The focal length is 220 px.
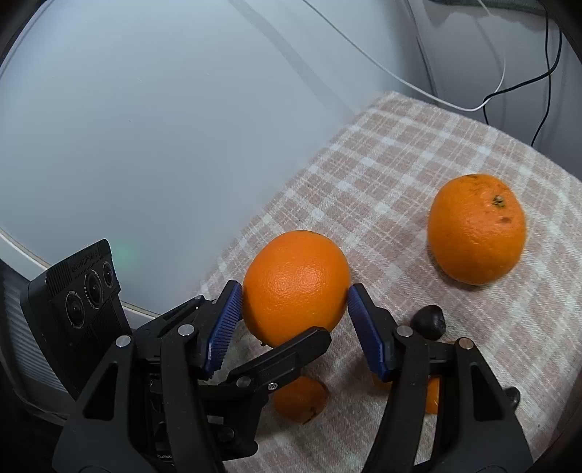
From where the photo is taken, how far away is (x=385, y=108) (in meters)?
0.243

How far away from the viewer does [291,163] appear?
26.4 cm

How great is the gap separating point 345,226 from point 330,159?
9.4 cm

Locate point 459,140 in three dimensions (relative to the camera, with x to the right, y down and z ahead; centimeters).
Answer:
(17.1, -9.1, 16.8)

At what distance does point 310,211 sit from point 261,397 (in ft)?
0.595

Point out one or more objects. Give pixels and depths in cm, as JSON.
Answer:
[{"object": "dark fruit", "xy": [429, 322], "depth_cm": 11.1}]

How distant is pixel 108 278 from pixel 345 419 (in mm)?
192

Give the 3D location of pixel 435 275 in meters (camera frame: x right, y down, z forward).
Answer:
(0.104, 0.033, 0.138)

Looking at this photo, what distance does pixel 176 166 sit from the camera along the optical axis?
0.641ft

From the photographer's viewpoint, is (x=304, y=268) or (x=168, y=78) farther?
(x=168, y=78)

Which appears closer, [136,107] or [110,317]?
[110,317]

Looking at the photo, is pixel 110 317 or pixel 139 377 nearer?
pixel 139 377

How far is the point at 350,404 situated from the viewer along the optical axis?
120 millimetres

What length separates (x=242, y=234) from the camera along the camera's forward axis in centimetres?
26.8

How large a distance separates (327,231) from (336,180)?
6.0 centimetres

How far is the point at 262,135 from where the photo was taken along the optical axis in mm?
227

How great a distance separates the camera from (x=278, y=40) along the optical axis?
0.171m

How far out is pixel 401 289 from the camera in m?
0.147
